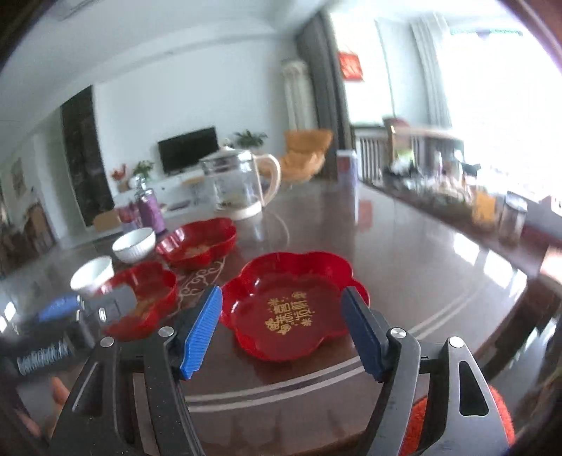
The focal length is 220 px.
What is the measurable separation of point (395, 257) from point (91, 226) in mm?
3986

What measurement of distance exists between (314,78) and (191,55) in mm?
1834

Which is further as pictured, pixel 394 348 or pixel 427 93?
pixel 427 93

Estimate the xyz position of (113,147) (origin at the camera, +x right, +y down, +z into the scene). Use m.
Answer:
(-2.476, -1.285, 2.390)

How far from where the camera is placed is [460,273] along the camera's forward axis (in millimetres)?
257

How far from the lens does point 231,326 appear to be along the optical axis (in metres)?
0.233

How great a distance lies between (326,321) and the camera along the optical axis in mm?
241

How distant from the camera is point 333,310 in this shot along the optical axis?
0.255 metres

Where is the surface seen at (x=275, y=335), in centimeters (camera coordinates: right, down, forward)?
(-0.3, 12.1, 23.3)

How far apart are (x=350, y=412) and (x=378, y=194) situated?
0.615 meters

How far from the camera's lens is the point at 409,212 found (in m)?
0.487

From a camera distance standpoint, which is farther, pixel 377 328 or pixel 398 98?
pixel 398 98

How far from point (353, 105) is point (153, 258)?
8.432ft

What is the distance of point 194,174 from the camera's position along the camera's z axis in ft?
9.148

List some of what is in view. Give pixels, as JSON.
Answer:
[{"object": "glass kettle", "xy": [239, 186]}]

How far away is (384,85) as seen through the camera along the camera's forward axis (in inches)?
82.19

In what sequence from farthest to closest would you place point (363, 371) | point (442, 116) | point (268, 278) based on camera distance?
point (442, 116) > point (268, 278) > point (363, 371)

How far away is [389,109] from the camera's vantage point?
2.243 meters
